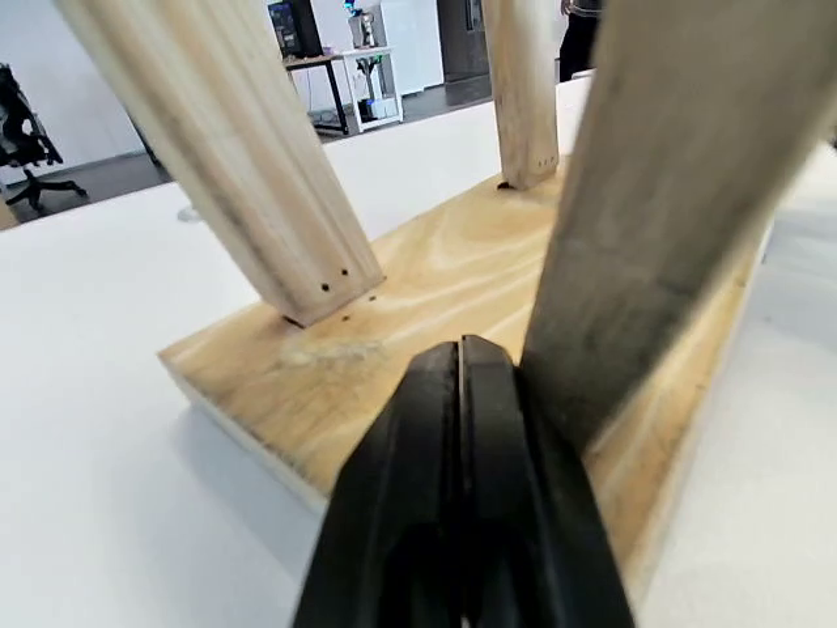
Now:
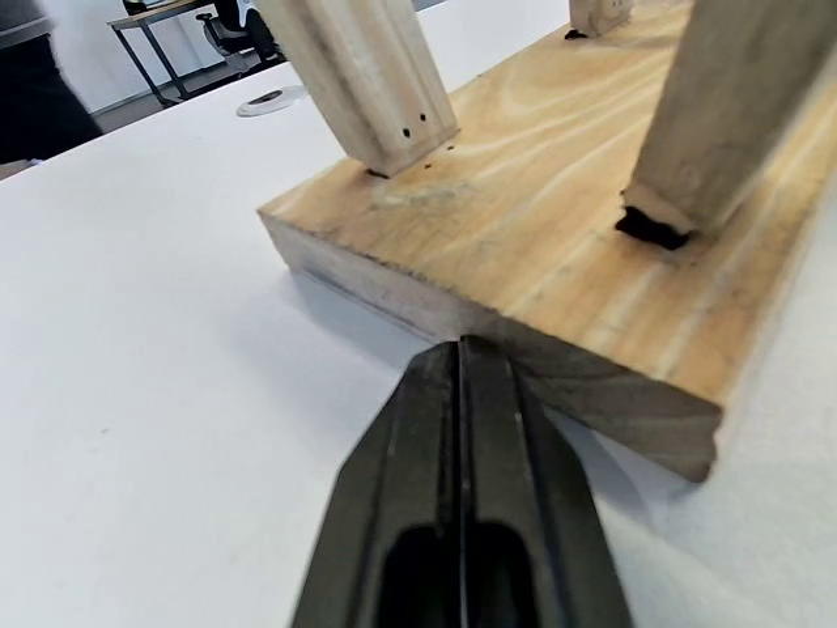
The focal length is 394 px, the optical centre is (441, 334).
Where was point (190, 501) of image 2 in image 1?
out of view
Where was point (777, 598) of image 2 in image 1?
out of view
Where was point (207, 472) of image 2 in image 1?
out of view
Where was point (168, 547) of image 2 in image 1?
out of view
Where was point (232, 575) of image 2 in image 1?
out of view
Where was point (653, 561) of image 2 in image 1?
out of view
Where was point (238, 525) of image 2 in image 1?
out of view
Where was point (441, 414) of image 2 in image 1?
on the gripper
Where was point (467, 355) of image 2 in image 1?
on the gripper
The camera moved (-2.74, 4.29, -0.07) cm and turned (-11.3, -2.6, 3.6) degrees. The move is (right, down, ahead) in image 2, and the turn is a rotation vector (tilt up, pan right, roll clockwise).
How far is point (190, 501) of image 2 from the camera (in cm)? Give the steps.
In image 1: out of view, so can't triangulate
Depth by eye ≈ 9.8 cm
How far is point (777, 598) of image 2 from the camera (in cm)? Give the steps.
In image 1: out of view, so can't triangulate
Depth by eye ≈ 6.6 cm
